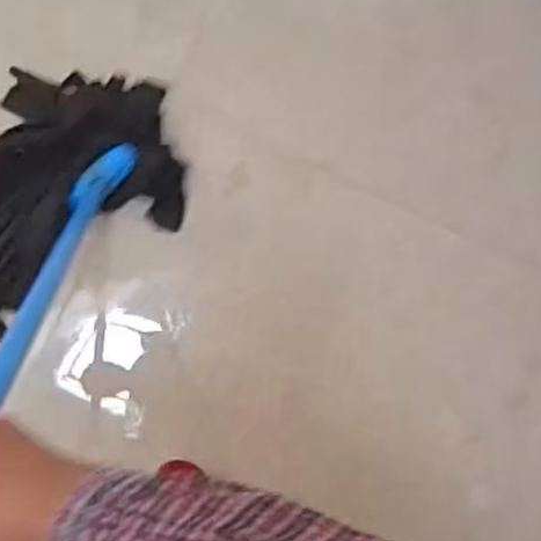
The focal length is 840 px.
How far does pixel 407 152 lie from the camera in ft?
4.294

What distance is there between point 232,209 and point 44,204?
10.37 inches

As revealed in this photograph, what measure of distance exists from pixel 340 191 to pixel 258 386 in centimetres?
30.3

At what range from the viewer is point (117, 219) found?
1.178 m

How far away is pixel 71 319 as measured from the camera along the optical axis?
118.2 centimetres

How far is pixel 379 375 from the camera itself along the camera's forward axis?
121.1cm

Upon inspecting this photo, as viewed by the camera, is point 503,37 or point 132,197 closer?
point 132,197

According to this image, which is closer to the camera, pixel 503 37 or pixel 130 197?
pixel 130 197

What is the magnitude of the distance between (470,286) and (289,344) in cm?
27.5

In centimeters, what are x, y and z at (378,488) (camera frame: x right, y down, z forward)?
(14.8, 29.9, 119.6)

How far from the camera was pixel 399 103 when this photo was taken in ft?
4.276

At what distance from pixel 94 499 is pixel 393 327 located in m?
0.871

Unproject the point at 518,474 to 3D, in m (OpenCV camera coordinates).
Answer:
(0.352, 0.289, 1.245)

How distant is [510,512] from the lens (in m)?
1.244

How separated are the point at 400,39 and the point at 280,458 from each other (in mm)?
651

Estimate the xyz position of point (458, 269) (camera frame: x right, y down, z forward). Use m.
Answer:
(0.267, -0.003, 1.221)

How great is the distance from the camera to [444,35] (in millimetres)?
1296

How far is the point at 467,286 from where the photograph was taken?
1223 millimetres

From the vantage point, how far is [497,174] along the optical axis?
130.8 centimetres

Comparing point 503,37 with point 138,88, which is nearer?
point 138,88

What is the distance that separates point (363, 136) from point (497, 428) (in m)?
0.465
